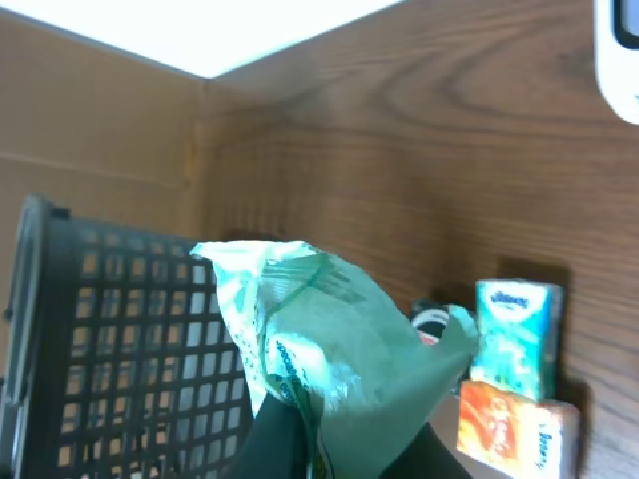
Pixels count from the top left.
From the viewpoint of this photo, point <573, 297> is 0.287 m away.
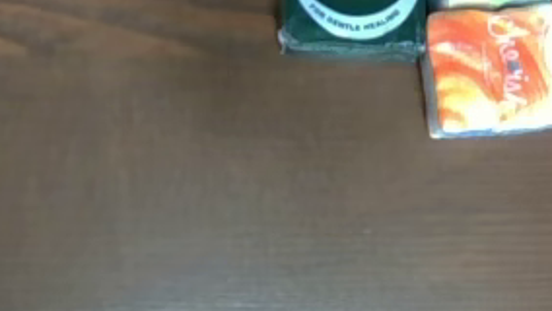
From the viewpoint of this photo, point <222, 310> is 0.291 m away.
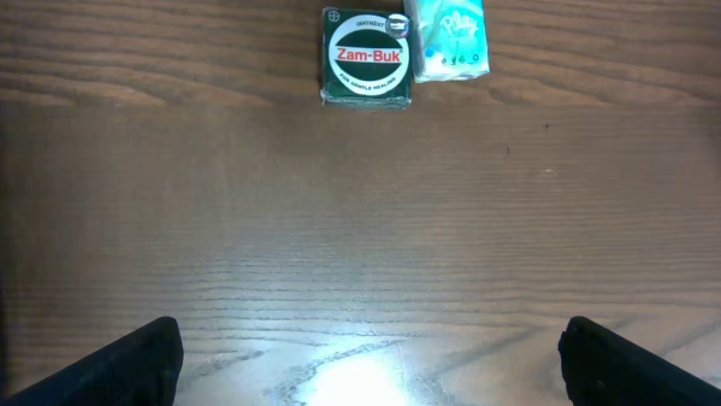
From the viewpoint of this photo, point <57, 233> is 0.276 m away.
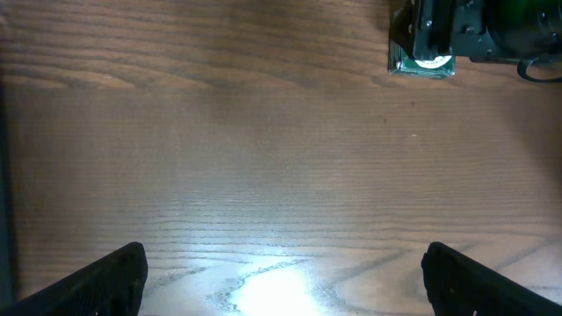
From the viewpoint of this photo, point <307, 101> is 0.299 m away.
